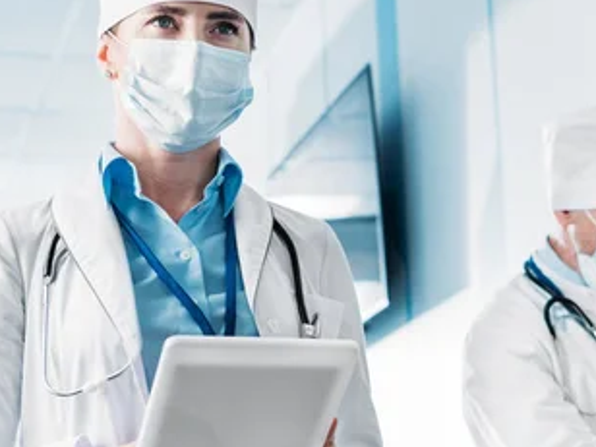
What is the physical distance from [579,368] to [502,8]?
5.32 ft

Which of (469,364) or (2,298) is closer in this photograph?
(2,298)

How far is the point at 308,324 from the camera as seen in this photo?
157 cm

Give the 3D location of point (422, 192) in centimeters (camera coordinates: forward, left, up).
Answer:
(416, -35, 9)

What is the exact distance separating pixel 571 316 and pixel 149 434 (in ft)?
3.49

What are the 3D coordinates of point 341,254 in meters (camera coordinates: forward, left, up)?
(1.69, -0.05, -0.04)

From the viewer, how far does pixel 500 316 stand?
2.26 m

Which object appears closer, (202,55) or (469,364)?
(202,55)

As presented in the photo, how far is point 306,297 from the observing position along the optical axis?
1.60 metres

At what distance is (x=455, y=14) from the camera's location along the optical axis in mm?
3963

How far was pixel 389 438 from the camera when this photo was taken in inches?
177

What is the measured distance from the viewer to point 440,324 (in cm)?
397

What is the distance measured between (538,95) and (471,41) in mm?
509

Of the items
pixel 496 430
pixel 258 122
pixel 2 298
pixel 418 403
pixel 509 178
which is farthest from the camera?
pixel 258 122

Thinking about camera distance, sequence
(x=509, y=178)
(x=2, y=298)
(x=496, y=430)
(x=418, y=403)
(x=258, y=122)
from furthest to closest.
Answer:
(x=258, y=122) → (x=418, y=403) → (x=509, y=178) → (x=496, y=430) → (x=2, y=298)

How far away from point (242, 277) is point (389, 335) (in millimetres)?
2931

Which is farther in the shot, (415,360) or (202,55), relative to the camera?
(415,360)

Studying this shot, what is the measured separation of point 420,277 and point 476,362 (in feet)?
6.30

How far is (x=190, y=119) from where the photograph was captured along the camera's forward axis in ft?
5.28

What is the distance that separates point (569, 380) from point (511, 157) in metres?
1.38

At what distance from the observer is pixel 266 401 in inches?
52.8

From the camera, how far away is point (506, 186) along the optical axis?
11.6 feet

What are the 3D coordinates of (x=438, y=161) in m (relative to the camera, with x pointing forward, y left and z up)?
(4.04, -0.38, 0.17)
